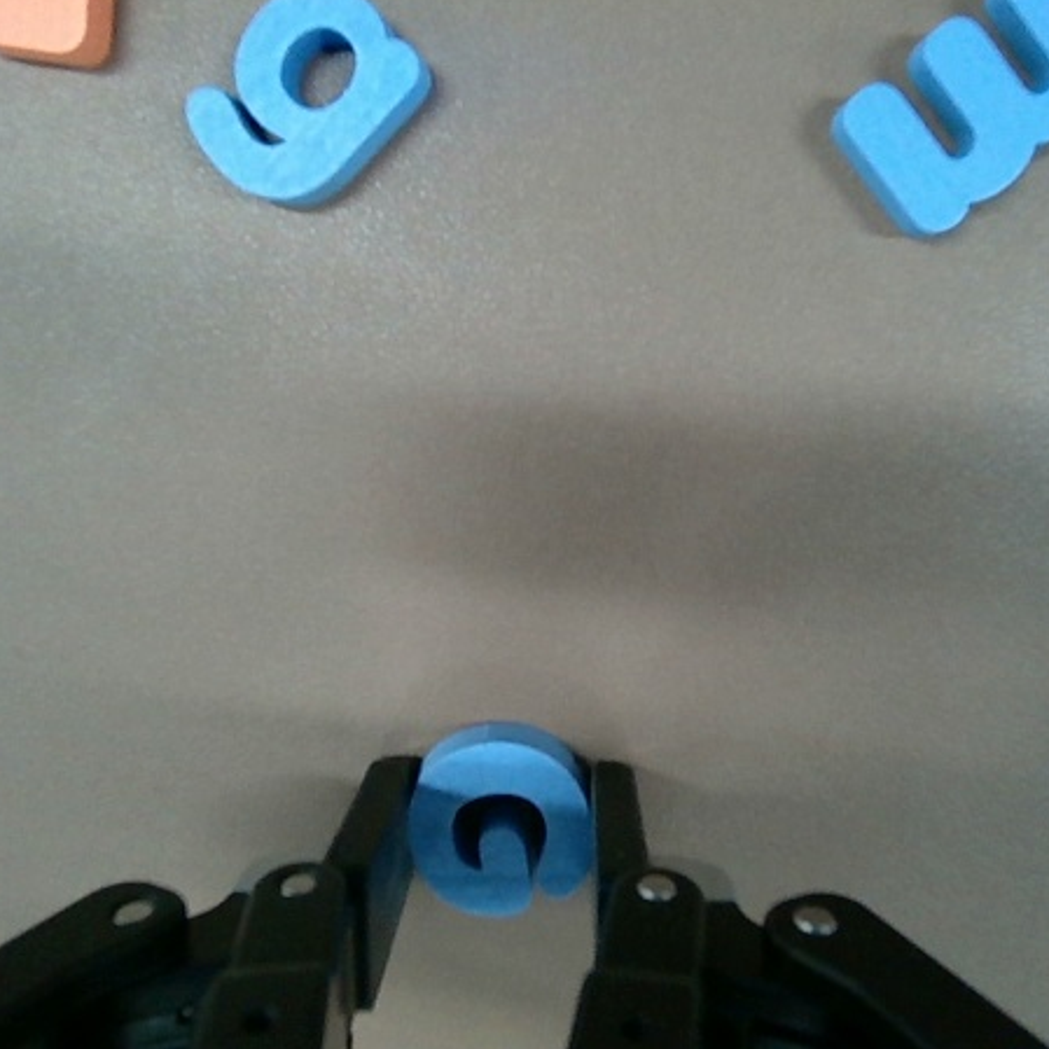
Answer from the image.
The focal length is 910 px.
Query: Scanning the photo from right to left, which object comes up first: the orange letter seen at (52, 17) or the small blue letter seen at (293, 153)?
Result: the small blue letter
Query: In the camera image, which one lacks the other on its left side: the small blue letter seen at (293, 153) or the orange letter seen at (52, 17)?
Result: the orange letter
